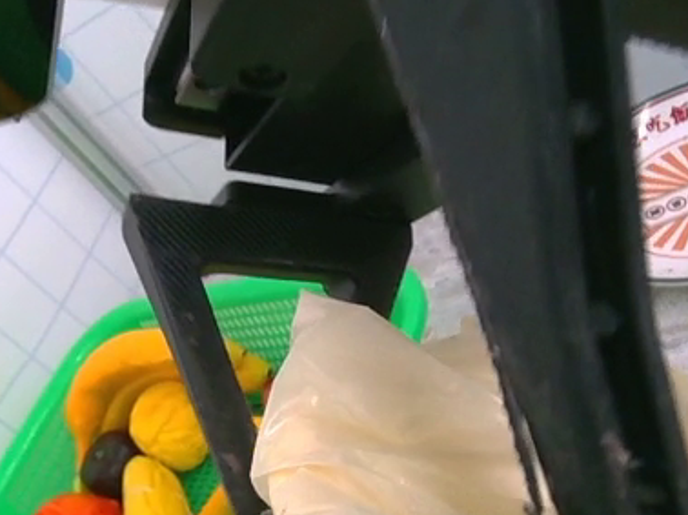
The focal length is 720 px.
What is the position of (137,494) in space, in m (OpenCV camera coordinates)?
(-0.157, 0.180, 0.522)

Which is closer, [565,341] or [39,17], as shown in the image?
[565,341]

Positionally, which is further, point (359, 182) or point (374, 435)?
point (359, 182)

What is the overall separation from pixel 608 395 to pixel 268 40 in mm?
69

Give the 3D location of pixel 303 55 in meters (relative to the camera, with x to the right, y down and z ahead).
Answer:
(-0.006, -0.030, 0.107)

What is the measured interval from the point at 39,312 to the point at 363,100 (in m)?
0.638

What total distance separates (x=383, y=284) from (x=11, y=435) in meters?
0.572

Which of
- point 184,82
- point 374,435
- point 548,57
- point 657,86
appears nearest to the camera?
point 548,57

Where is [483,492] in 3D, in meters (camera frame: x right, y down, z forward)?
(0.016, 0.027, 0.082)

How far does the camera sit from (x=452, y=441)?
0.090 meters

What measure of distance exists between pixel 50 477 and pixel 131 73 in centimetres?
40.6

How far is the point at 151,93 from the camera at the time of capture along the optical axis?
15.0 cm

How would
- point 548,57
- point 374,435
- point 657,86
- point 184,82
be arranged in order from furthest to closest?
point 657,86, point 184,82, point 374,435, point 548,57

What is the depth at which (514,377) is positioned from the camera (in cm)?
6.1

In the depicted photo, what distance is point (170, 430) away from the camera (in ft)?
1.803

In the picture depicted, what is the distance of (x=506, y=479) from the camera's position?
0.276ft

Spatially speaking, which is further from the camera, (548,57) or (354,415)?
(354,415)

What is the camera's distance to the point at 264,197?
159 mm

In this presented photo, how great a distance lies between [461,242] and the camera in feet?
0.205

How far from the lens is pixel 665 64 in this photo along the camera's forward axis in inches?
25.24

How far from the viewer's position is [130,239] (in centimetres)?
14.9

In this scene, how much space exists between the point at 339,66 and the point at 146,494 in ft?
1.562
